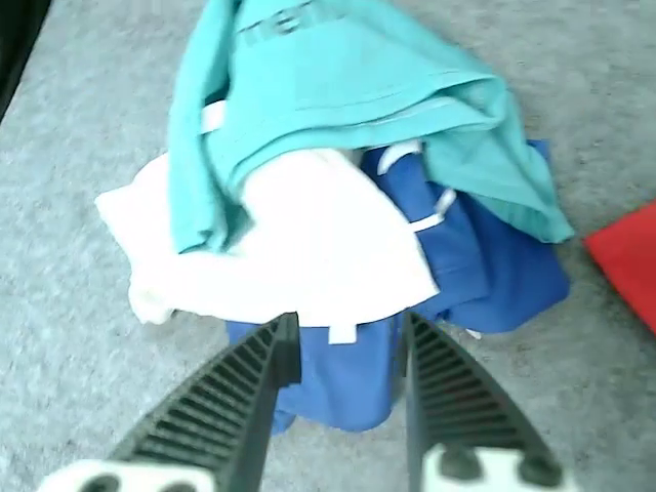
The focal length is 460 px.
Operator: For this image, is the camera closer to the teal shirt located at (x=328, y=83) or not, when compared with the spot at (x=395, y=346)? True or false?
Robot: true
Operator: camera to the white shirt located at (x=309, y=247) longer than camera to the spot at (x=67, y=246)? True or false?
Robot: false
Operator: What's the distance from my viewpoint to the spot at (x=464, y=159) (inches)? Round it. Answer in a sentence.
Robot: In camera coordinates, the spot at (x=464, y=159) has a depth of 9 in.
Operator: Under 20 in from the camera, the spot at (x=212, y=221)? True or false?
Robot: true
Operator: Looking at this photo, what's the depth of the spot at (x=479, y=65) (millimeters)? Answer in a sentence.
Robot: The spot at (x=479, y=65) appears at a camera distance of 258 mm.
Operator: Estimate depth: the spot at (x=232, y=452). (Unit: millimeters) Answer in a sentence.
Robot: In camera coordinates, the spot at (x=232, y=452) has a depth of 82 mm.
